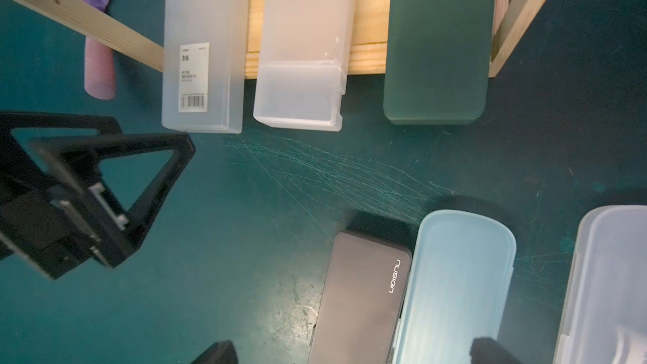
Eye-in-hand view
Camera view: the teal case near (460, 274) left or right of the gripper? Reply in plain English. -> The side of the gripper that the teal case near (460, 274) is on is the right.
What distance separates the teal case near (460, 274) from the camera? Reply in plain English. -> Along the camera's viewing axis, the teal case near (460, 274) is 20.7 cm out.
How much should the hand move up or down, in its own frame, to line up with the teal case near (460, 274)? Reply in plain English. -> The up/down move of the end effector in its own frame that lines it up with the teal case near (460, 274) is 4.4 cm down.
